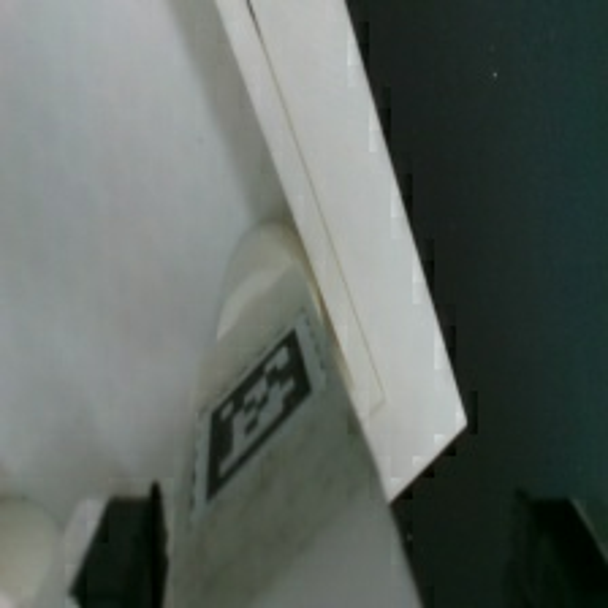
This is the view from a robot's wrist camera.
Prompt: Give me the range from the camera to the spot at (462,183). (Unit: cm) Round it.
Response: 15

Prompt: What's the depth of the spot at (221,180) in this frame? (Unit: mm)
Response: 140

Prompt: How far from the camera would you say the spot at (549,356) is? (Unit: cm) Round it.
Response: 17

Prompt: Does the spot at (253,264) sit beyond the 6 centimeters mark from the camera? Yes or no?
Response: Yes

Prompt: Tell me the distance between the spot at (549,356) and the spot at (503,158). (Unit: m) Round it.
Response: 0.05

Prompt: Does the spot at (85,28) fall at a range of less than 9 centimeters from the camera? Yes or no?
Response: No

